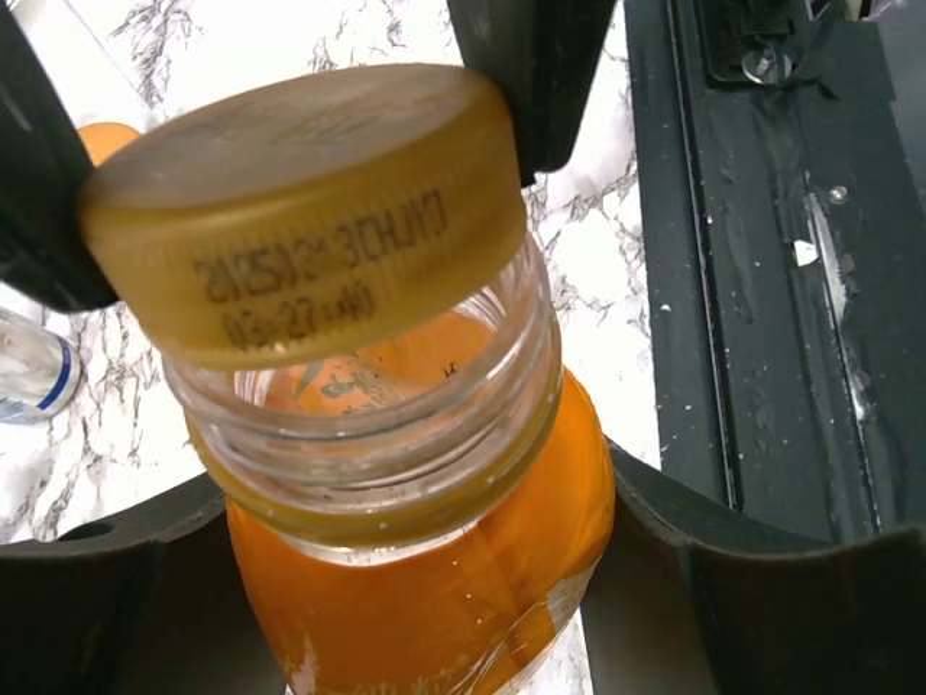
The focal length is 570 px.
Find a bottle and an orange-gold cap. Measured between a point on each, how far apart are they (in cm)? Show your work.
Bottle: at (323, 254), depth ≈ 4.0 cm
Orange-gold cap: at (307, 216), depth ≈ 3.9 cm
Gap across the image ≈ 0.2 cm
Depth gap = 4.0 − 3.9 = 0.1 cm
Total distance = √(gap across the image² + depth gap²) = √(0.2² + 0.1²) = 0.2 cm
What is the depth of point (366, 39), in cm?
38.7
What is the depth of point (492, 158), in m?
0.05
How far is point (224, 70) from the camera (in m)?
0.38
